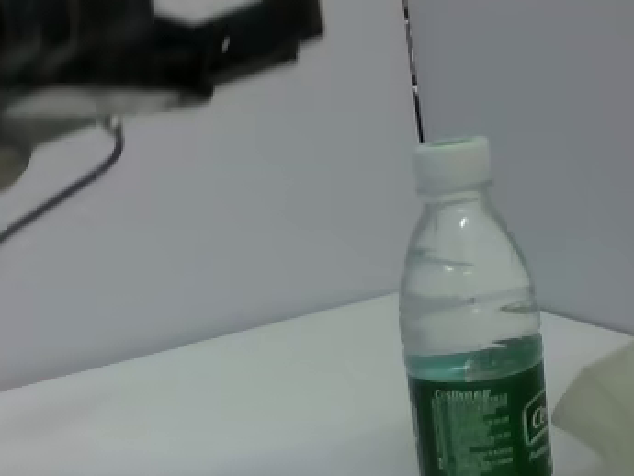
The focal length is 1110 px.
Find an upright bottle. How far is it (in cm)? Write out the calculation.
Pixel: (482, 361)
Edges: (405, 357), (541, 339)
Apparent size = √((541 − 405)² + (357 − 339)²) = 137 px
True size ≈ 5.7 cm
Distance from the camera = focal length × true size ÷ apparent size = 1110 × 5.7 ÷ 137 = 46.2 cm
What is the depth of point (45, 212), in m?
0.84
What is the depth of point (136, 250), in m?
0.88
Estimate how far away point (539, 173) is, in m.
0.81
